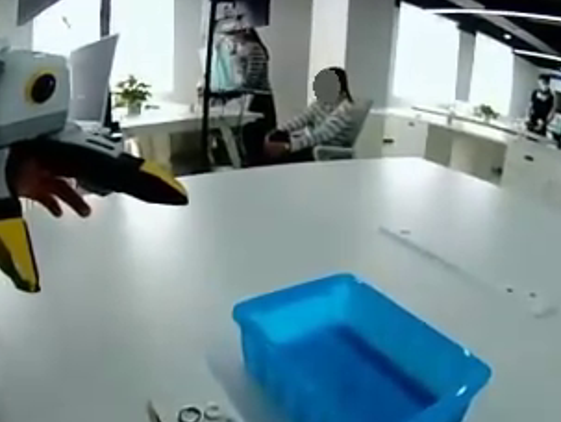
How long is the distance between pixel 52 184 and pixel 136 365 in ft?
0.56

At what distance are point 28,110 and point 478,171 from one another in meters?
3.39

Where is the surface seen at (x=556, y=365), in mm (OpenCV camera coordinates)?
(273, 138, 294)

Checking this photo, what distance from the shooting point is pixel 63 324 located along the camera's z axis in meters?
0.35

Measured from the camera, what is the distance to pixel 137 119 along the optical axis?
2.59m

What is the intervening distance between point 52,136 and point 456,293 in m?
0.45

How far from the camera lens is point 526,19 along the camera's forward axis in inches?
180.96

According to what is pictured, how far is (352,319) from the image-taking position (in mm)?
345

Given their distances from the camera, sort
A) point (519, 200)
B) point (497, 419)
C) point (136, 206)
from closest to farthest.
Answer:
1. point (497, 419)
2. point (136, 206)
3. point (519, 200)

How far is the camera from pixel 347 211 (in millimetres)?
686

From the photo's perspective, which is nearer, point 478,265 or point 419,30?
point 478,265

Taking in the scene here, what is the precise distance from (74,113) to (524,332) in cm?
106.9

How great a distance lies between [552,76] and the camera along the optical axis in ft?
15.78

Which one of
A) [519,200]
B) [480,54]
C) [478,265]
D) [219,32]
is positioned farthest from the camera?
[480,54]

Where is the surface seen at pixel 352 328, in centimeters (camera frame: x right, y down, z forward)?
(6.6, 10.7, 34.4)

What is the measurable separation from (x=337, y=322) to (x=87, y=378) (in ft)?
0.76

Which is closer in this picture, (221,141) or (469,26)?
(221,141)

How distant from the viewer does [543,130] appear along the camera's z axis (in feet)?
13.66

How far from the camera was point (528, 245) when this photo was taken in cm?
59.5

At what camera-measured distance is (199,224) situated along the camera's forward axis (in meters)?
0.61

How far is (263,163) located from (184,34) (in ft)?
7.51

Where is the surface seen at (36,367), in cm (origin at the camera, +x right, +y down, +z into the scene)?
(-22.6, 12.6, 28.5)
